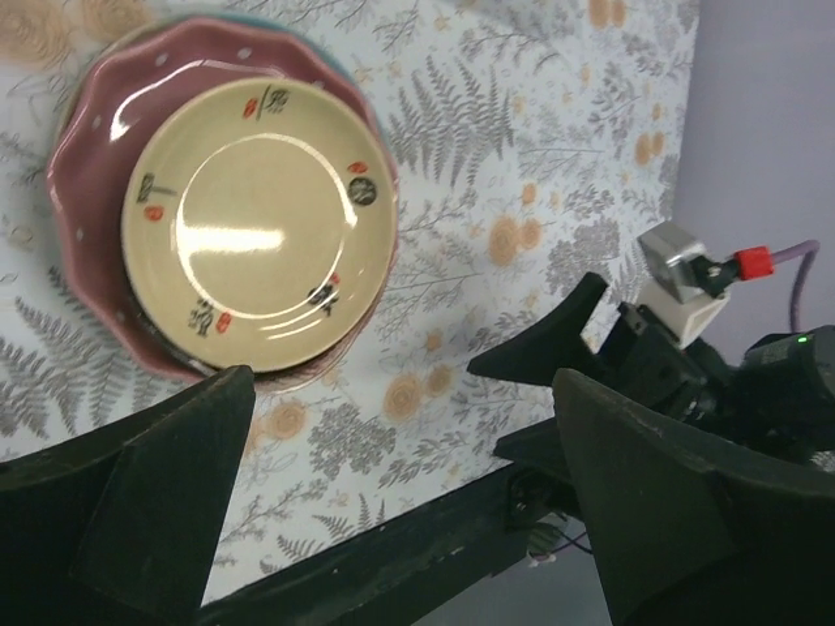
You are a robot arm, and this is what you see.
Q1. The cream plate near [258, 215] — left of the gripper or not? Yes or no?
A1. Yes.

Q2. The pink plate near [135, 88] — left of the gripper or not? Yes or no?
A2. Yes.

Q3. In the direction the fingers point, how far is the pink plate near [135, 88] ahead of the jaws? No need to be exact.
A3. Around 0.15 metres.

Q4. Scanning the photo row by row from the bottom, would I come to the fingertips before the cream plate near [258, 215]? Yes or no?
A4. Yes.

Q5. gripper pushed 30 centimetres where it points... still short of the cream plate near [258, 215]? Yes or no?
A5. No.

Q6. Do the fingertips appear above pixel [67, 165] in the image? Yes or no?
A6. No.

